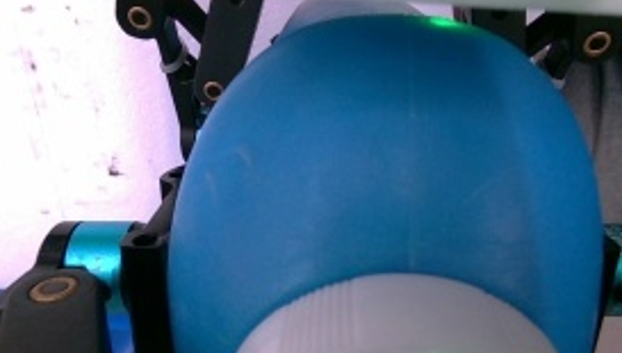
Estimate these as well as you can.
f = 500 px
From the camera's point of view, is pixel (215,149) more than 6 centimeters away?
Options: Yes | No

Yes

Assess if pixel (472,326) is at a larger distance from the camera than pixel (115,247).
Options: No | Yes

No

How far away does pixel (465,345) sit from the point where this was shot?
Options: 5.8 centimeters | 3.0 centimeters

5.8 centimeters

